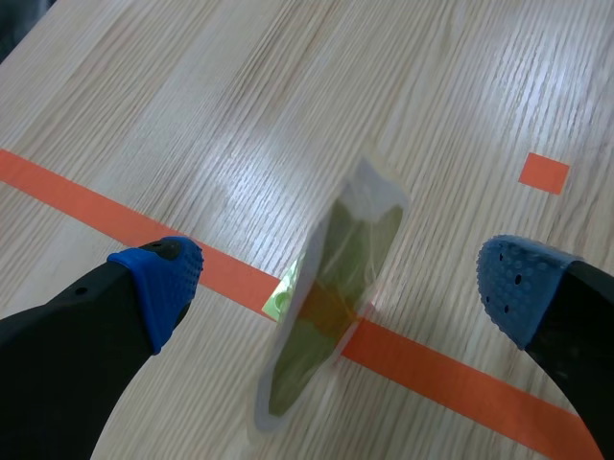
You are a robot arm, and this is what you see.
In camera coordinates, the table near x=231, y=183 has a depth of 0.22 m.
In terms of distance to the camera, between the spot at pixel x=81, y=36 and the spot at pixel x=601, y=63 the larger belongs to the spot at pixel x=81, y=36.
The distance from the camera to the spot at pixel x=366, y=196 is 0.20 m.
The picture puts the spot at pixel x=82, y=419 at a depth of 0.08 m.
